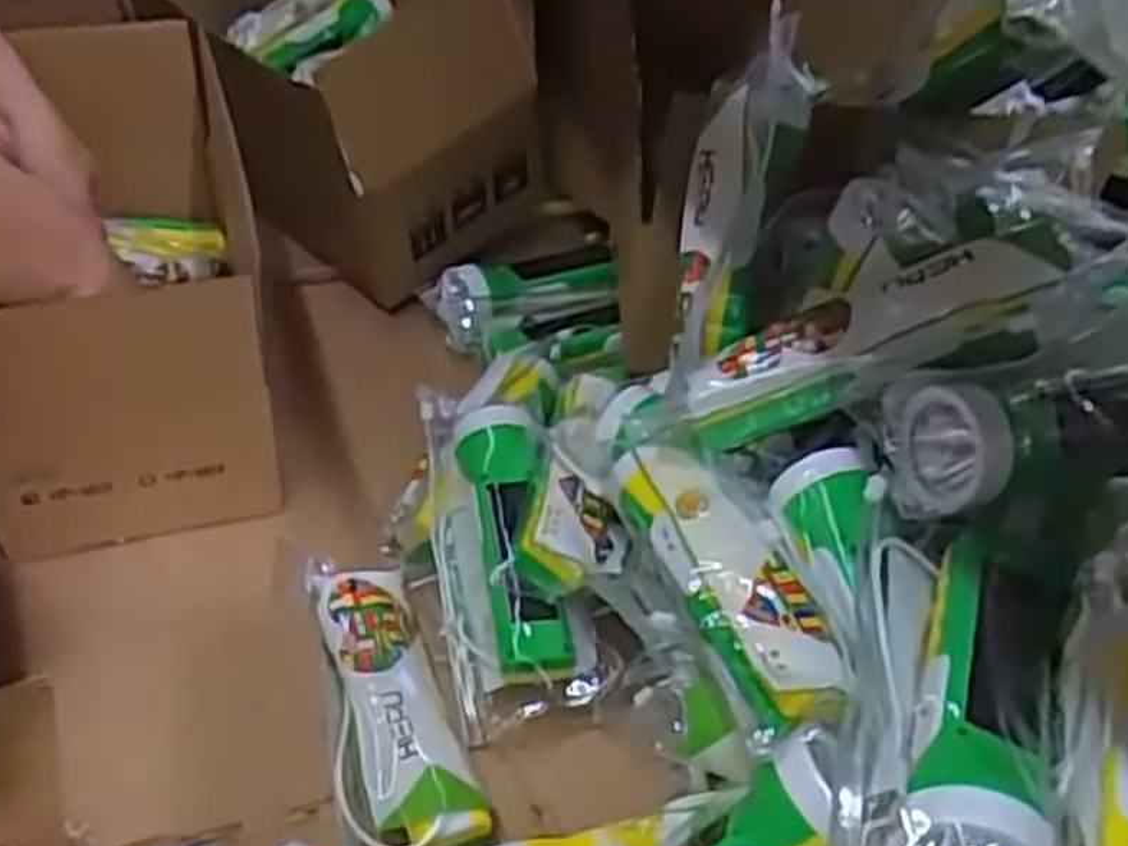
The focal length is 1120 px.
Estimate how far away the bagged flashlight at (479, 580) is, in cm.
66.3
